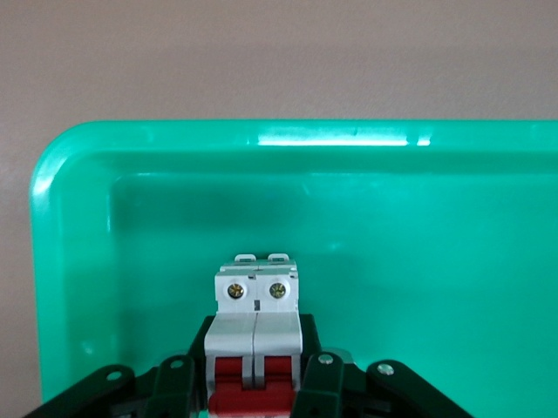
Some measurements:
- Can you see a green tray?
- Yes.
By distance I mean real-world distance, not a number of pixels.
- Any idea how far the spot at (194, 71) is from the spot at (364, 380)?
- They're about 16.5 centimetres apart.
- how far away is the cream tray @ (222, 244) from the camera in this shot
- I don't see any cream tray in this image.
